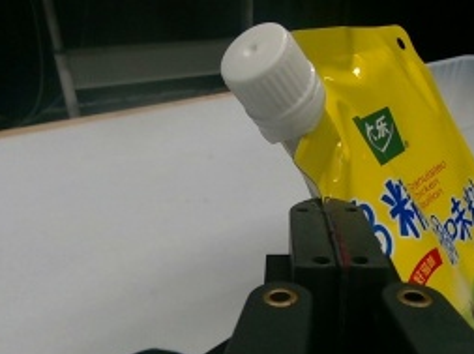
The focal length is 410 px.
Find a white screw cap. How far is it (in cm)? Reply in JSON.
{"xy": [270, 77], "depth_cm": 11.5}
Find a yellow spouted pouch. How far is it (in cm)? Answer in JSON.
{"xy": [345, 102], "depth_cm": 14.2}
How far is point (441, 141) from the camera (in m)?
0.169
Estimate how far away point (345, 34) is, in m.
0.154
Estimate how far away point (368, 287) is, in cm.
8.1
